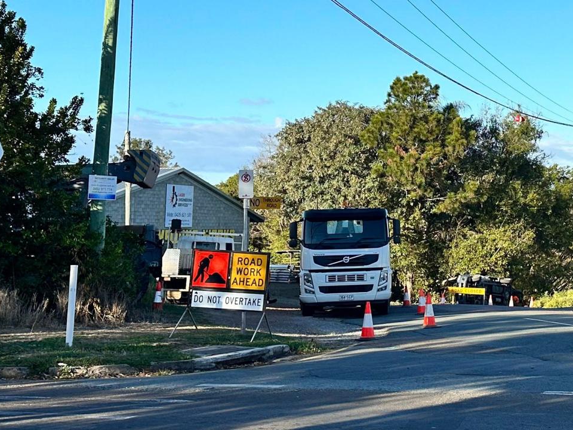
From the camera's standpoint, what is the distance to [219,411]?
25.3ft

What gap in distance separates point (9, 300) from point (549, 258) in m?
35.4

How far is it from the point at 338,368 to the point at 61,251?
7230 mm

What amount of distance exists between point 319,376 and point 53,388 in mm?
3281

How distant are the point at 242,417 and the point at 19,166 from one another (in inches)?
367

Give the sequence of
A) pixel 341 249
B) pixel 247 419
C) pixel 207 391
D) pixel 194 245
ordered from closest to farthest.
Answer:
pixel 247 419 < pixel 207 391 < pixel 341 249 < pixel 194 245

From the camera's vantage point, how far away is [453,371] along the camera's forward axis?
10.4m

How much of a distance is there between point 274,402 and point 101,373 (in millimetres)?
3130

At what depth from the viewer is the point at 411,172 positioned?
134 feet

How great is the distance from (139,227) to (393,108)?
22.7 meters

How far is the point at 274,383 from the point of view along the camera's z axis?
9.55 metres

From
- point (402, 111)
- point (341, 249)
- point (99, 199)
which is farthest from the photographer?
point (402, 111)

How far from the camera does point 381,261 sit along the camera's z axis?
20362 millimetres

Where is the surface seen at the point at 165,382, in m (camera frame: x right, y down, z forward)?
(-1.49, 2.06, 9.72)

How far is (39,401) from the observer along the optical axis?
830 centimetres

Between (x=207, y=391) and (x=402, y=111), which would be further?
(x=402, y=111)

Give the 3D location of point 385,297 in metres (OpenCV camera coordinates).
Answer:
(2.56, 2.14, 20.62)

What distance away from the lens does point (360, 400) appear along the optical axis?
27.5ft

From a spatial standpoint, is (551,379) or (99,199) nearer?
(551,379)

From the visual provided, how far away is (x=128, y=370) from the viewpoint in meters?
10.5

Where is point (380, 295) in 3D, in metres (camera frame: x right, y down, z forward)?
(2.42, 2.08, 20.47)

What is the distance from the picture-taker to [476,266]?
134 feet

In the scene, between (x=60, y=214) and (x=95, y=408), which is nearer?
(x=95, y=408)
